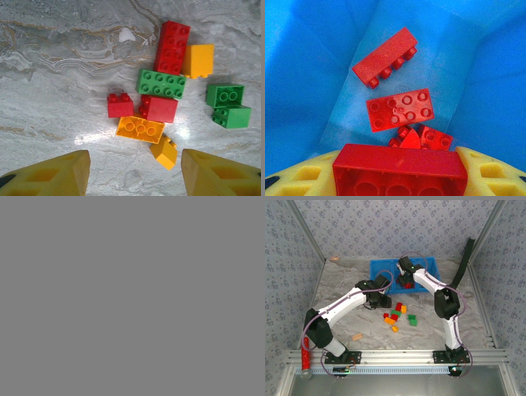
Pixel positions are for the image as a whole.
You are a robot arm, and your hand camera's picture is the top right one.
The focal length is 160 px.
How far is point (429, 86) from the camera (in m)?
0.181
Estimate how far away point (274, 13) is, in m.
0.065
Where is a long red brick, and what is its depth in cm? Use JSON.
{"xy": [399, 167], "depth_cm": 6.7}
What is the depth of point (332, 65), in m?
0.126
